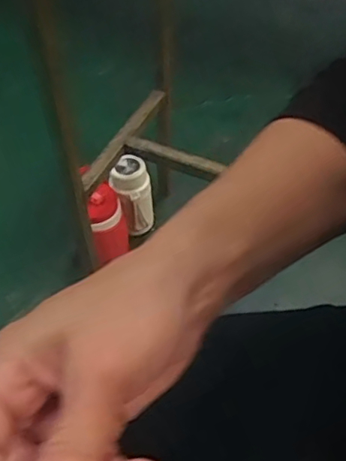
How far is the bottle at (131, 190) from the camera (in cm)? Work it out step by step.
Edge pixels: (121, 156), (150, 232)
True size ≈ 19.2 cm
Size in pixels = sqrt((150 - 121)^2 + (232 - 156)^2) = 81 px
Focal length ≈ 570 px
Distance = focal length * true size / size in pixels = 570 * 19.2 / 81 = 135.1 cm
